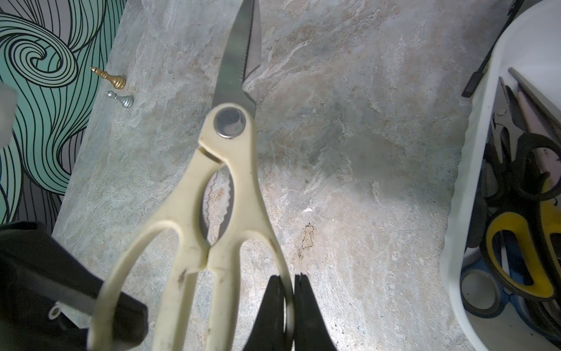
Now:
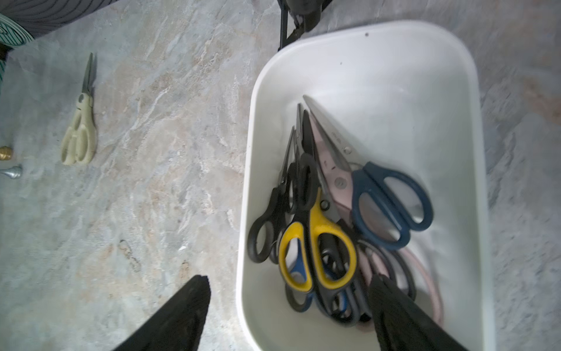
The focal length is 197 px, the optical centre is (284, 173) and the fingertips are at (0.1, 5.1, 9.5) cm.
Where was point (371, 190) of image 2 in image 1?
out of view
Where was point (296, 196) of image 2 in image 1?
[508, 181]
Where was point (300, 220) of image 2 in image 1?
[517, 212]
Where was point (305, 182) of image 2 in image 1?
[523, 169]
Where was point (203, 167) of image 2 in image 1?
[345, 130]
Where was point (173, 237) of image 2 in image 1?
[298, 196]
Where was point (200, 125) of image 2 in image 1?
[346, 85]
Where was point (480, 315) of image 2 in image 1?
out of view
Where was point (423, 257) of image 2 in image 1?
out of view
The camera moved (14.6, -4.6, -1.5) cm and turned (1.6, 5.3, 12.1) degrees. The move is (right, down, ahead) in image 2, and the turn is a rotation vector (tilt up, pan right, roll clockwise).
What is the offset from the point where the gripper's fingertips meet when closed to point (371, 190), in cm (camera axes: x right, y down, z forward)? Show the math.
Same point in image 1: out of view, so can't triangulate
Estimated depth ≈ 17.5 cm
Right of the camera = (x − centre x) × depth / focal length = (371 − 284) × 17.5 / 197 = 7.7 cm
Down from the camera = (y − centre y) × depth / focal length = (190 − 173) × 17.5 / 197 = 1.5 cm
From the fingertips = (right, down, depth) − fingertips = (7.7, 1.5, 17.5) − (0.1, 5.1, 9.5) = (7.6, -3.6, 8.0) cm
If I closed now, would that point be between the fingertips? no
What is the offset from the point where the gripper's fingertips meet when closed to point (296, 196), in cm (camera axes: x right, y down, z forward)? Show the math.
Same point in image 1: (508, 181)
Lens distortion: small
With the camera's turn undone = (508, 181) rotated by (-1.6, -5.3, -12.1) degrees = (468, 145)
Shift in x = 468 − 296 = 172 px
Pixels from centre = 468 − 284 = 184 px
Depth = (focal length × move right − pixels from centre × move ahead) / shift = (197 × 14.6 − 184 × (-1.5)) / 172 = (2876.2 − (-276)) / 172 = 3152.2 / 172 = 18.3 cm
Right of the camera = (x − centre x) × depth / focal length = (296 − 284) × 18.3 / 197 = 1.1 cm
Down from the camera = (y − centre y) × depth / focal length = (196 − 173) × 18.3 / 197 = 2.1 cm
From the fingertips = (right, down, depth) − fingertips = (1.1, 2.1, 18.3) − (0.1, 5.1, 9.5) = (1.0, -3.0, 8.8) cm
If I closed now, would that point be between the fingertips? no
